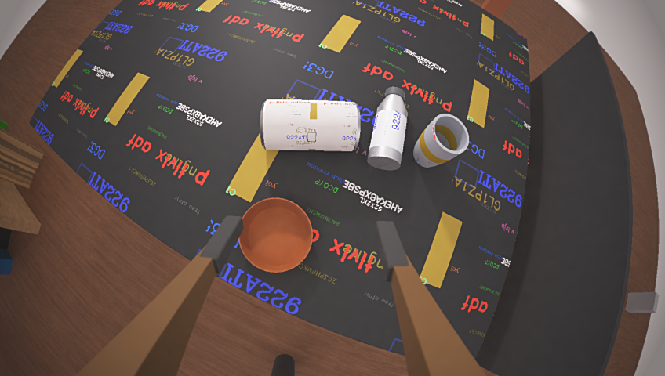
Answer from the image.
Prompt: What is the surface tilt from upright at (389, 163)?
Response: 0°.

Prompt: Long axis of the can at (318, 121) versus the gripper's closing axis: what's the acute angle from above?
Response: 3°.

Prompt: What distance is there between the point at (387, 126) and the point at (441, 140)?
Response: 4 in.

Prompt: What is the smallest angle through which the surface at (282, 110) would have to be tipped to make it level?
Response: 7°.

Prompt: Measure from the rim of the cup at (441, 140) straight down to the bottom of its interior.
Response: 3 in.

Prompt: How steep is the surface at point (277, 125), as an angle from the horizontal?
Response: 29°.

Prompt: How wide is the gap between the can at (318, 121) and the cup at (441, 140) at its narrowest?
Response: 3 in.

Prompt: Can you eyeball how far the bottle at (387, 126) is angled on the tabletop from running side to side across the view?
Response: 77°.

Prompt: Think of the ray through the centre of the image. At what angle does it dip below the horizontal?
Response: 74°.

